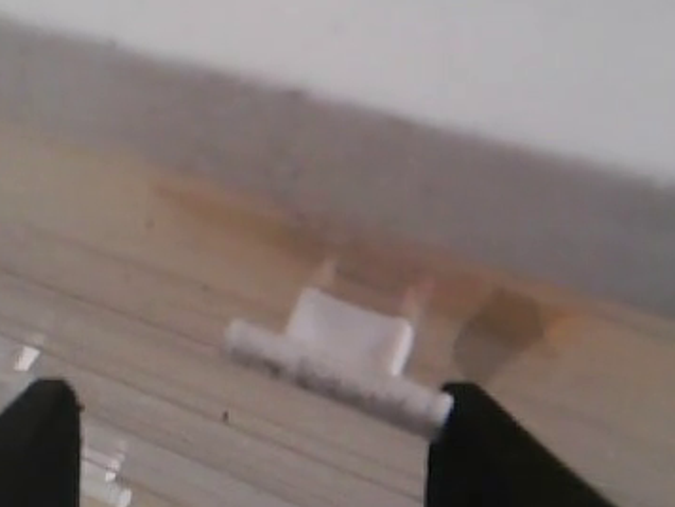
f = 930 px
From where this photo was taken, how far away is the spot at pixel column 658, row 6? [inches] A rough figure will do. Leave out the unit.
Answer:
3
From where this photo was taken, how far away is the spot at pixel column 127, row 118? [inches] A rough figure will do. Leave out the unit.
Answer:
3
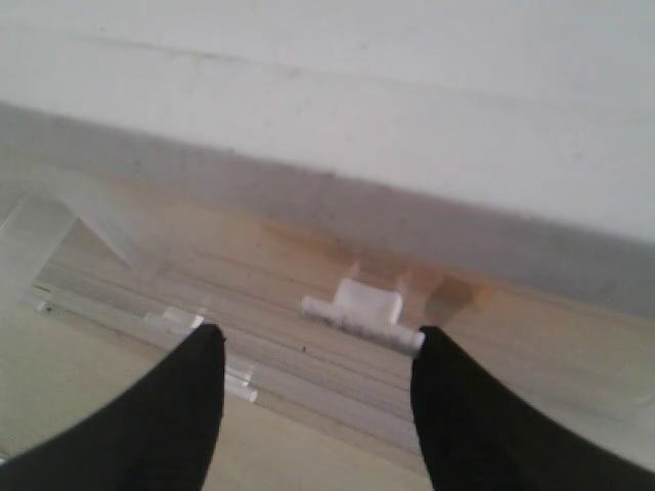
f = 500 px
From where this photo was taken, how far away is the spot at pixel column 438, row 112? [inches] A rough figure will do. Leave out the unit.
Answer:
3
From where this photo was taken, how far away is the spot at pixel column 308, row 25? [inches] A rough figure will do. Leave out the unit.
Answer:
3
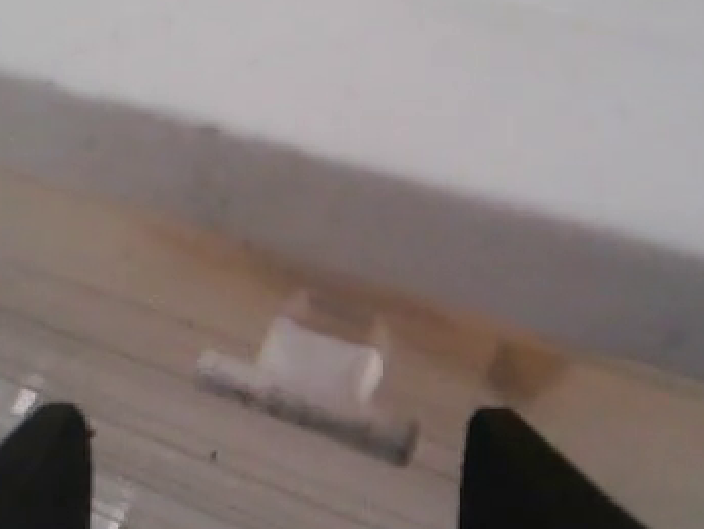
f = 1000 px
From where this photo was taken, how far away is the spot at pixel column 218, row 21? [inches] A rough figure will do. Leave out the unit.
Answer:
3
From where this photo was taken, how far away is the spot at pixel column 218, row 102? [inches] A rough figure will do. Leave out the unit.
Answer:
3
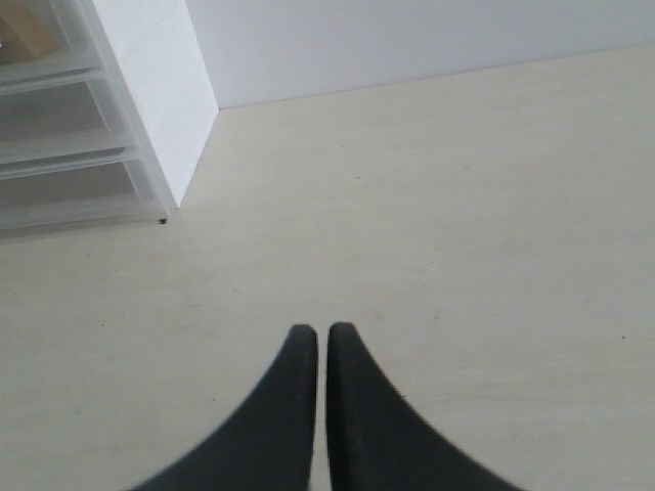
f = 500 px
From where this photo was taken, how far away is the spot at pixel column 472, row 210? [inches] A rough figure will do. Leave out the unit.
Answer:
16
From where this photo was taken, how far away is the spot at pixel column 413, row 51? [inches] A rough figure will do. Leave out the unit.
Answer:
24
